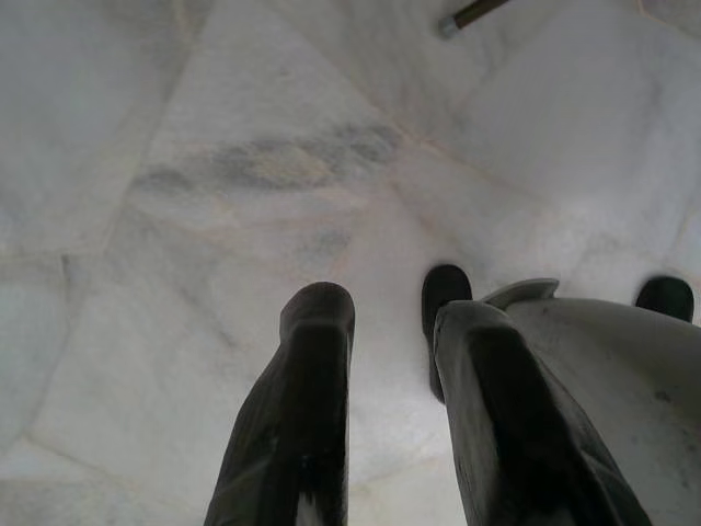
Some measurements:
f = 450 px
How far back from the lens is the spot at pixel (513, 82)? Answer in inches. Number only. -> 24.2
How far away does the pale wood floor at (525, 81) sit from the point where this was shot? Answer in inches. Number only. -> Not visible.
